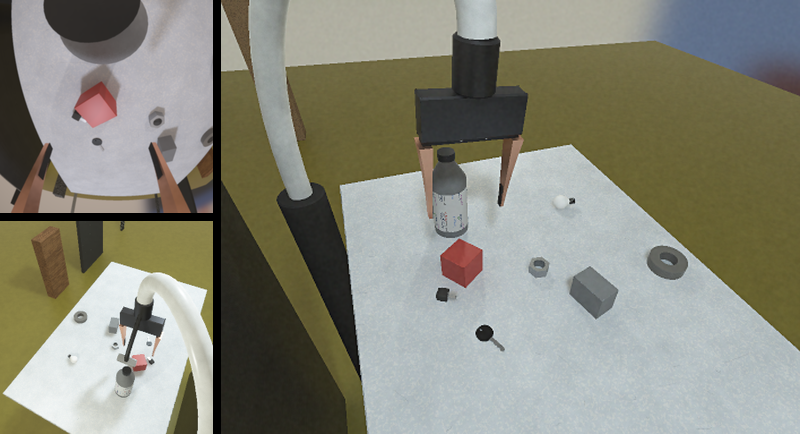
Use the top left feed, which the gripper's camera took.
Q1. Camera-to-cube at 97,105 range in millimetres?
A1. Approx. 183 mm

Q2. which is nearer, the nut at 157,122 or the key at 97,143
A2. The nut

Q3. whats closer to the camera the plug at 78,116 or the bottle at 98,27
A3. The bottle

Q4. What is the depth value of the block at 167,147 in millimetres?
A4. Approx. 251 mm

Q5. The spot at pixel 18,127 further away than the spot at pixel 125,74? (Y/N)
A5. Y

